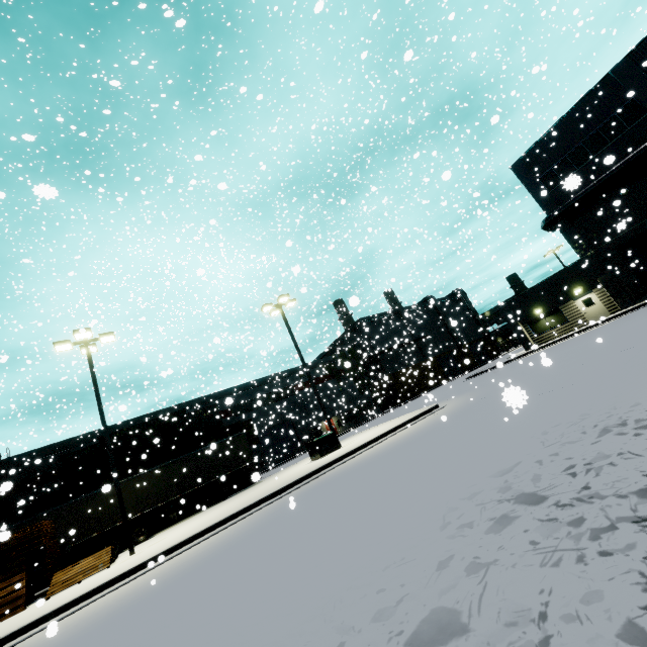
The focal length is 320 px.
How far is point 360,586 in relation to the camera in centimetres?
319

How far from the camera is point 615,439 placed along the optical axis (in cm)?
380

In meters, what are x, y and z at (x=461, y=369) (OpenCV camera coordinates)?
(26.70, 8.90, 62.59)

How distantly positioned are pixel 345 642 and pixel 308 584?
1.43 metres

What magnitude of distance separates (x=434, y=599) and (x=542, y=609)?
0.82 metres

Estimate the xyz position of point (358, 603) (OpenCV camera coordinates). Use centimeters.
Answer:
(32, 252, 292)

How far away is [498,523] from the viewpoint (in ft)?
10.4

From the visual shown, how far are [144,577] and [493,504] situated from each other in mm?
9850

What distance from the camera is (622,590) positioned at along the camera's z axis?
6.02 feet

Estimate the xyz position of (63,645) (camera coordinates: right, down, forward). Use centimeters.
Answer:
(-479, 592, 595)

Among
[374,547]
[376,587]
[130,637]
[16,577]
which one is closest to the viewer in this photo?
[376,587]

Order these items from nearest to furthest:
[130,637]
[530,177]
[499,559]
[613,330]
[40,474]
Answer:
[499,559]
[130,637]
[613,330]
[530,177]
[40,474]

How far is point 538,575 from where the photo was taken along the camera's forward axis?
7.36 feet

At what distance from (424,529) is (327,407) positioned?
4348 cm

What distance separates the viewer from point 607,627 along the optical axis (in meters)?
1.68

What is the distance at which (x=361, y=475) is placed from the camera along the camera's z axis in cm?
891

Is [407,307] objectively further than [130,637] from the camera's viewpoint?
Yes

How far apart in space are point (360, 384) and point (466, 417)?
40357 millimetres

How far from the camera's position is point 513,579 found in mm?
2314

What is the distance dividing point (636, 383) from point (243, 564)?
7596 millimetres

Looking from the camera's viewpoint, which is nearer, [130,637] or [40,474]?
[130,637]

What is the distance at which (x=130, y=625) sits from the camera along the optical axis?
5297 millimetres

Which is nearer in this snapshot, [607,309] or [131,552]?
[131,552]
